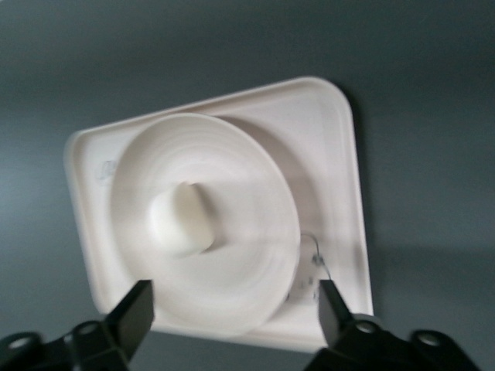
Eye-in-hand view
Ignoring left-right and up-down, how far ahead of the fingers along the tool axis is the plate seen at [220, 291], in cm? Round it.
13
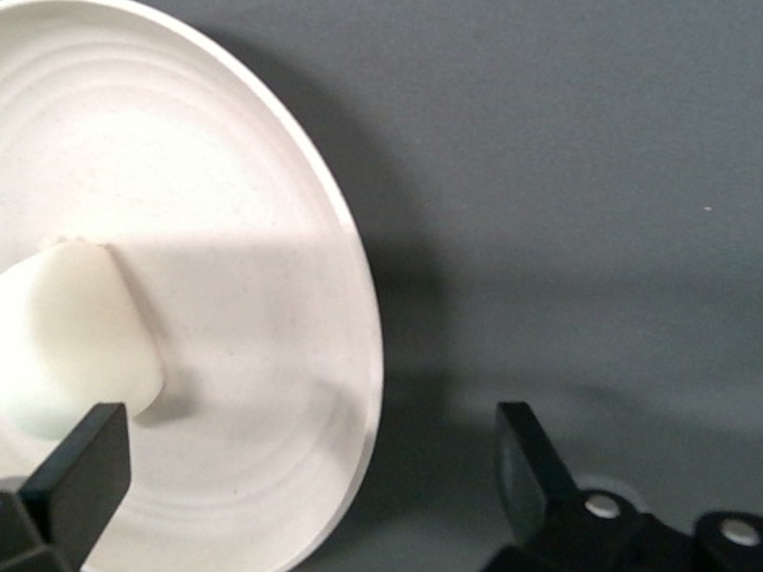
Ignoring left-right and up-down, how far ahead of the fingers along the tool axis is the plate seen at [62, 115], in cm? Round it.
6
